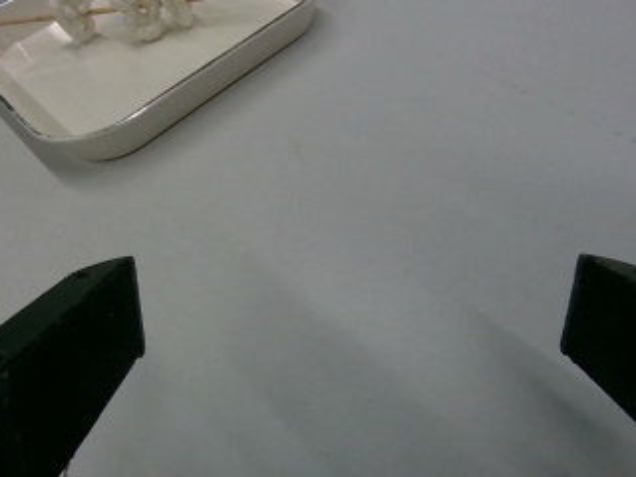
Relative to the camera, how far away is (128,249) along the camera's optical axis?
0.15 meters

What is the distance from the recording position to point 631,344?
2.93 inches

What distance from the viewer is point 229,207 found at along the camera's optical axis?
15.1cm

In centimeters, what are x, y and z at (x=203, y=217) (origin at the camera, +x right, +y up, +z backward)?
(-4.0, 0.7, -15.1)

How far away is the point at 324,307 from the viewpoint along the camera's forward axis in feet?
0.41

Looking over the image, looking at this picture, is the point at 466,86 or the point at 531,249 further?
the point at 466,86

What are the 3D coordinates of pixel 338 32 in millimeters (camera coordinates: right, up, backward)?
(10, 99, -206)

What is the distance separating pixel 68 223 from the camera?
157mm

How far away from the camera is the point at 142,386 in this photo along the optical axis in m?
0.12

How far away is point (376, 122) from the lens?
16.7 cm

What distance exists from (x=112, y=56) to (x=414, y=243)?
18.2cm

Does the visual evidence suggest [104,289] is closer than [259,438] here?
Yes

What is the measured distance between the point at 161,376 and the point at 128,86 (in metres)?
0.14

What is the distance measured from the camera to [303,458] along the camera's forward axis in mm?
103

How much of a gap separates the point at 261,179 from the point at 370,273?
0.183 feet

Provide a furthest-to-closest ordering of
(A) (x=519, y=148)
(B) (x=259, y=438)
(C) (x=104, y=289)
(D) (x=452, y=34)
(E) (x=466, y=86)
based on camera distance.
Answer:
(D) (x=452, y=34) → (E) (x=466, y=86) → (A) (x=519, y=148) → (B) (x=259, y=438) → (C) (x=104, y=289)

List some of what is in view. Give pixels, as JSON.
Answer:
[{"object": "tray", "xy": [138, 94]}, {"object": "skewer", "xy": [124, 10]}]

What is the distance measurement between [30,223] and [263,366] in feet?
0.36
